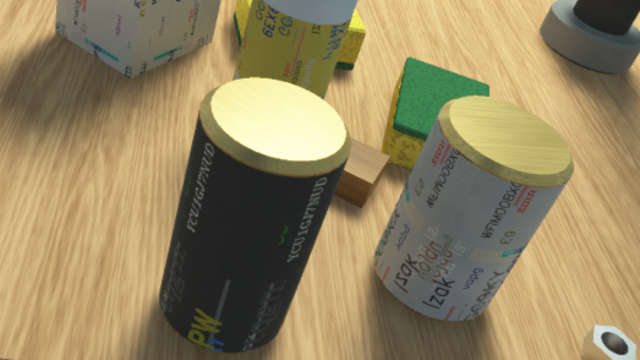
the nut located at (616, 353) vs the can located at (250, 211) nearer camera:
The can.
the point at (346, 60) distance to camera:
61.4 centimeters.
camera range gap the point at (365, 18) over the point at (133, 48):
20.5 centimeters.
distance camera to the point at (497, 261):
39.0 centimeters.
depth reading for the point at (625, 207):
57.8 centimeters.
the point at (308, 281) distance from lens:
41.6 centimeters.
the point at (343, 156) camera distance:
30.6 centimeters.
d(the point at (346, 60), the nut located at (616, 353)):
30.7 centimeters.
